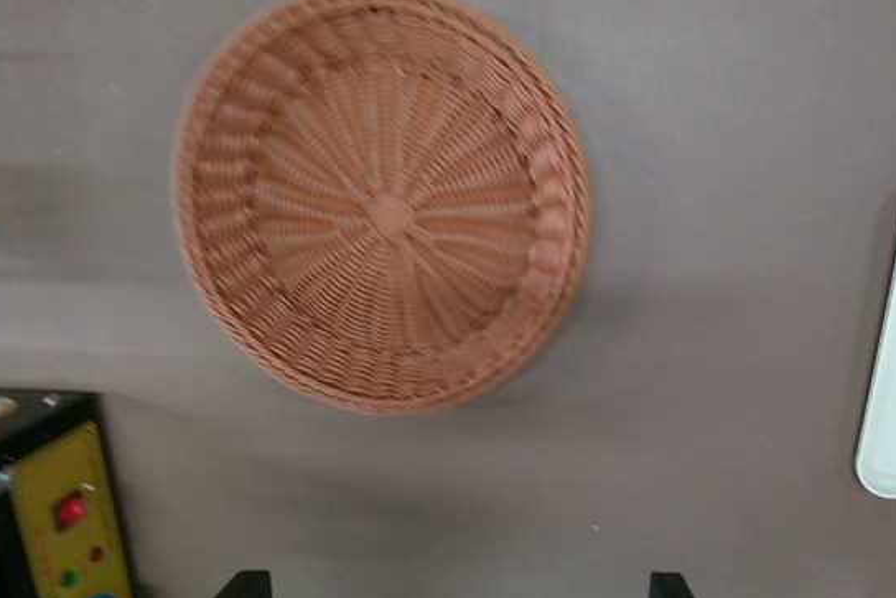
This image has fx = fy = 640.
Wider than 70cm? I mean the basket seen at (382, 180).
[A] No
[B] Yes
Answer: [A] No
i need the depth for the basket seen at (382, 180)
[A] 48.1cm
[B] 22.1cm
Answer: [A] 48.1cm
